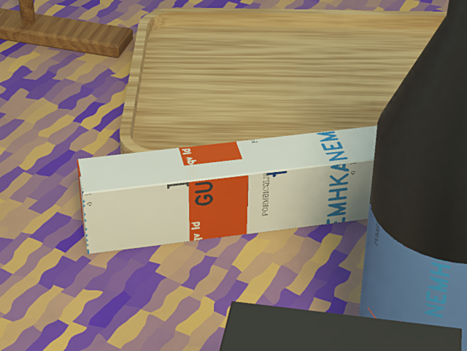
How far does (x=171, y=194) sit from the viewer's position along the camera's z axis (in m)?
0.683

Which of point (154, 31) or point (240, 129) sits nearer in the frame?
point (240, 129)

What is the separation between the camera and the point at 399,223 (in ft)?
1.533

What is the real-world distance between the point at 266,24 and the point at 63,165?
229 mm

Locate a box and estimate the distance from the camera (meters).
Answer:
(225,189), 0.689 meters

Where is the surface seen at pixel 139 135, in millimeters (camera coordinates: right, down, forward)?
(-64, -27, 793)

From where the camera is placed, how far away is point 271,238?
0.711 metres

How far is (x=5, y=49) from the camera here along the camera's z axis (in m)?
0.892

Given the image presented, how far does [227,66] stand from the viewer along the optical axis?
86.8cm

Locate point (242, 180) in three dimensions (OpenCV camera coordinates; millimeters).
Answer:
(5, 3, 688)

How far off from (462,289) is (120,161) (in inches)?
11.05

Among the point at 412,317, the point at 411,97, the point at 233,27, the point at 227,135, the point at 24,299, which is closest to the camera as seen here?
the point at 411,97

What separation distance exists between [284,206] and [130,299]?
111mm

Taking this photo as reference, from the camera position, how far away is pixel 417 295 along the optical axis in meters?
0.479

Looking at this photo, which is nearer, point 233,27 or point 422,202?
point 422,202

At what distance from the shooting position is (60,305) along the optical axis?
26.03 inches

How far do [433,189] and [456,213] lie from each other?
1.3cm

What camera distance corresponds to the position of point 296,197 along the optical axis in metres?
0.704
